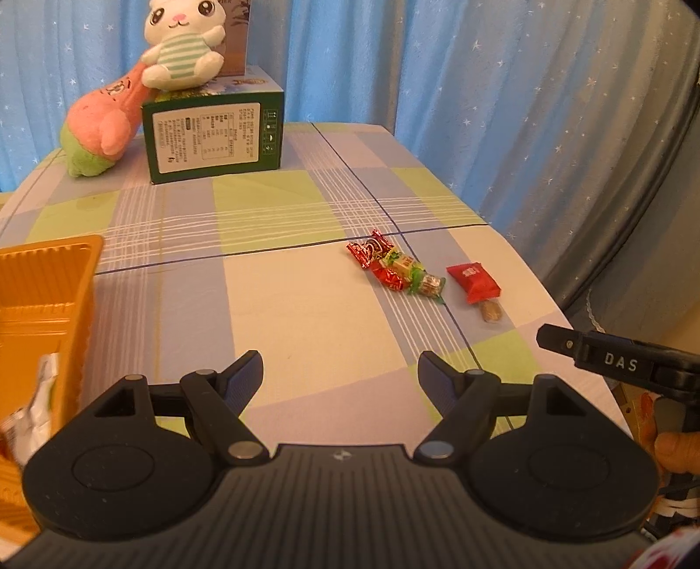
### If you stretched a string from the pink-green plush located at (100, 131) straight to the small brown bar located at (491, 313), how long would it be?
Estimated: 590 millimeters.

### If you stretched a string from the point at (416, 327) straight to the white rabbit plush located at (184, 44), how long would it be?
Estimated: 464 millimeters.

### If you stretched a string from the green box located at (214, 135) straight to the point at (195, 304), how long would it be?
Estimated: 255 millimeters.

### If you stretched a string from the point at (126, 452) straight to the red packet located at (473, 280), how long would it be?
Estimated: 347 millimeters.

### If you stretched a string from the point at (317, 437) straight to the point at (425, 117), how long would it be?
Estimated: 818 millimeters.

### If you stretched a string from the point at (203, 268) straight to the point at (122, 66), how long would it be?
Estimated: 701 millimeters.

